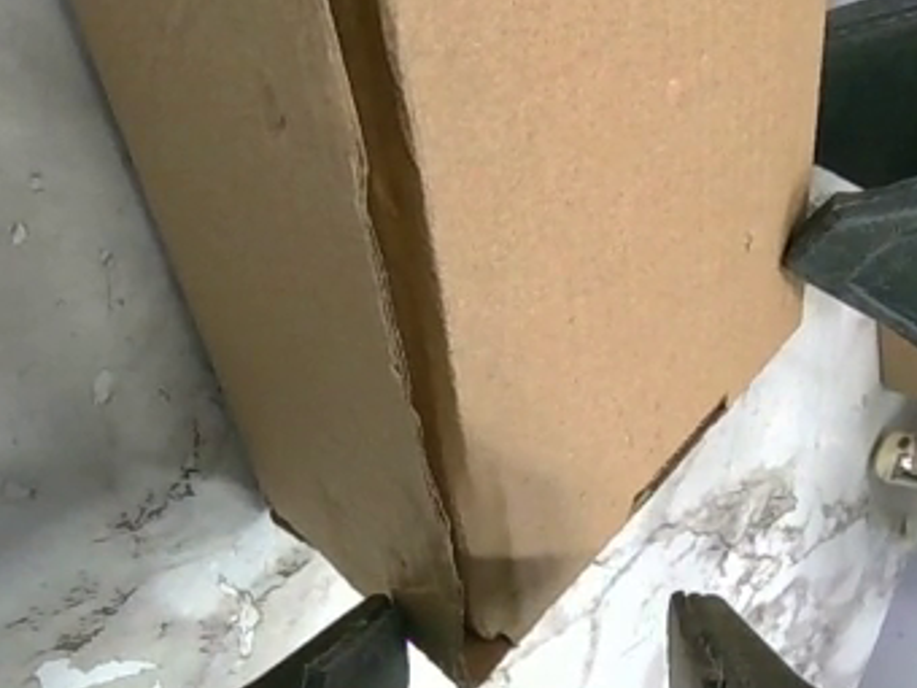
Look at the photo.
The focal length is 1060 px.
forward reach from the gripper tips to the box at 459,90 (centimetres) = 0.8
